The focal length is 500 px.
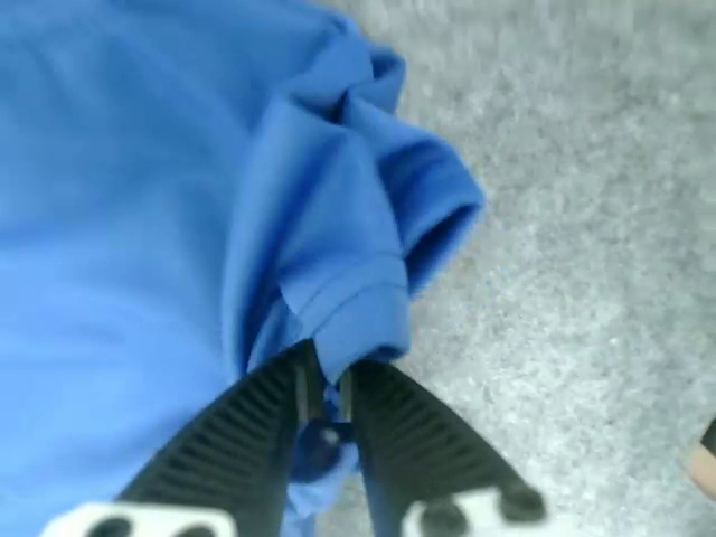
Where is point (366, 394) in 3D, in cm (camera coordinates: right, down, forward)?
(0.2, 2.7, 11.1)

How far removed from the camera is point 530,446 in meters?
0.177

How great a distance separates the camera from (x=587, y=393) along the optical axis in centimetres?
16.8

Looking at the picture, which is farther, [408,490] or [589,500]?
[589,500]

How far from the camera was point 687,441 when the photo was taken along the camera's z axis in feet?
0.567

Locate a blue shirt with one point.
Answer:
[337, 257]

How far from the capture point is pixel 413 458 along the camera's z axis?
0.091m

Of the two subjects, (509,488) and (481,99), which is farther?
(481,99)

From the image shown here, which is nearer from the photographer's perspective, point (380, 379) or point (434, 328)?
point (380, 379)

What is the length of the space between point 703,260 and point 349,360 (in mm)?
112

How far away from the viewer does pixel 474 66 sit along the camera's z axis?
136 millimetres

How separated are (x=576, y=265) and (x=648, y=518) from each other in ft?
0.348

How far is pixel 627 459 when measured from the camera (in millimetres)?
176

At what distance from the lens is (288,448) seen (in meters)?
0.105

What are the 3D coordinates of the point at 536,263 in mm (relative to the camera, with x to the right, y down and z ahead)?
(54, -2, 153)

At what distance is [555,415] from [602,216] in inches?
2.73

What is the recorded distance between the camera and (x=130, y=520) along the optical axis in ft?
0.235

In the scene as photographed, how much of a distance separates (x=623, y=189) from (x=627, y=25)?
0.043m
